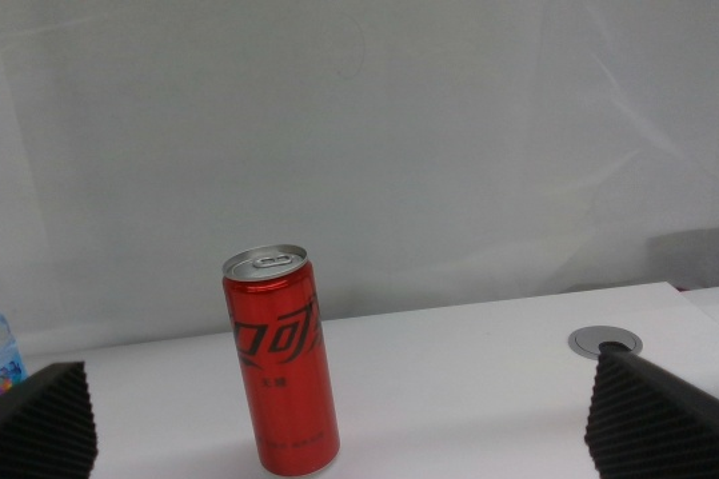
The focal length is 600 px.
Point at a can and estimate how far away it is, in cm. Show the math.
Pixel: (282, 360)
Edges: (240, 368), (326, 353)
Size in the image = √((326 - 240)² + (368 - 353)²) = 87 px
Real size ≈ 5.4 cm
Distance = focal length × real size / size in the image = 600 × 5.4 / 87 = 37.2 cm
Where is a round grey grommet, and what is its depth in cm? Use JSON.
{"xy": [599, 342], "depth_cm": 50.0}
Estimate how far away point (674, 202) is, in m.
0.620
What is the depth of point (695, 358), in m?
0.464
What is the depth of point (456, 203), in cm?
60.2
